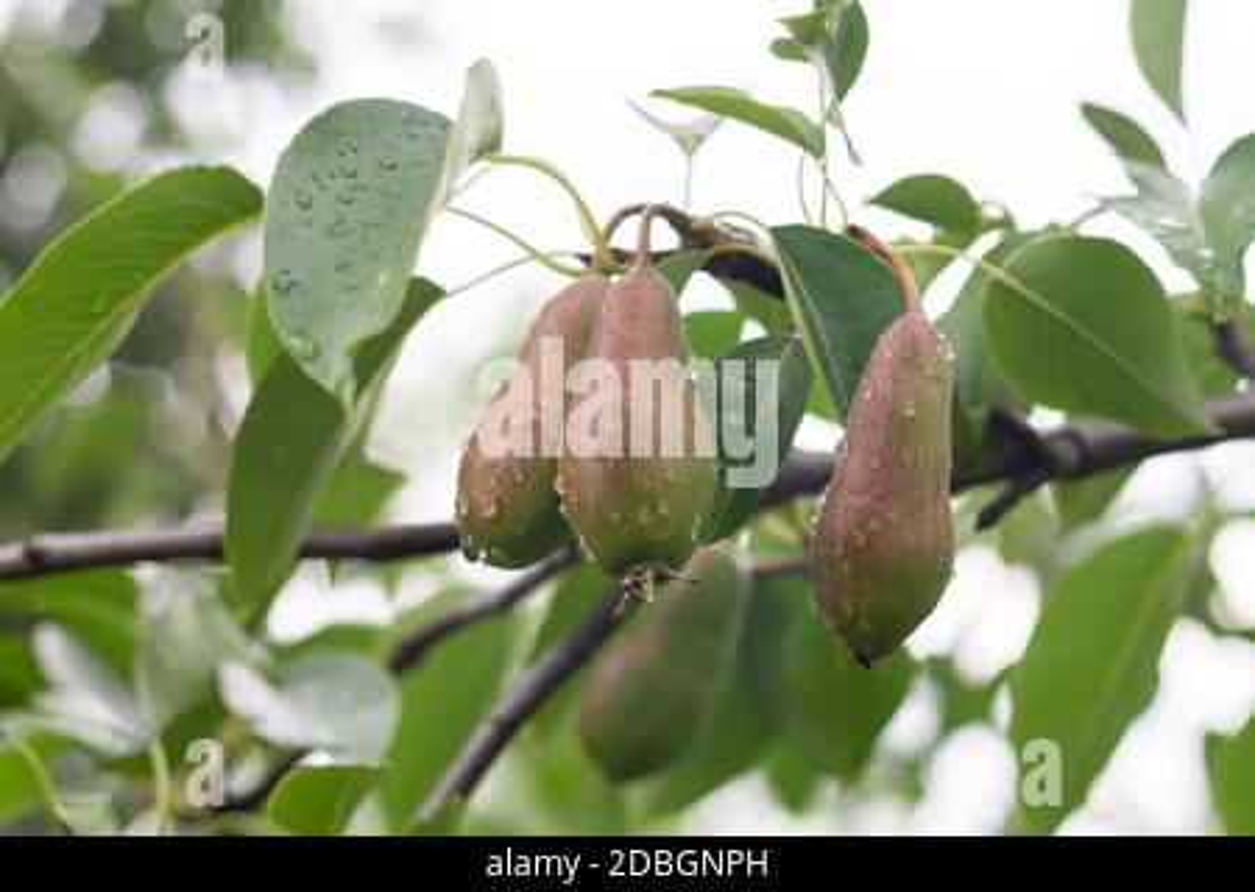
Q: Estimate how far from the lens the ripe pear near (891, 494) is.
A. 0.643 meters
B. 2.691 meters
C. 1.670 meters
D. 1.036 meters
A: A
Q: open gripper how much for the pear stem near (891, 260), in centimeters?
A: 0.3 centimeters
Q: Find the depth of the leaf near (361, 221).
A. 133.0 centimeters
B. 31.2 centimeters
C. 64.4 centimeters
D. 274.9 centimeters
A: C
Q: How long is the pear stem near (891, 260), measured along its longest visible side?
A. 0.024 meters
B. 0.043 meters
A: A
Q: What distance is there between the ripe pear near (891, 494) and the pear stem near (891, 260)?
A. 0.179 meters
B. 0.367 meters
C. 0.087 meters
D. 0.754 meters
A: C
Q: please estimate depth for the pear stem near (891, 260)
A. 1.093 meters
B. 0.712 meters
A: B
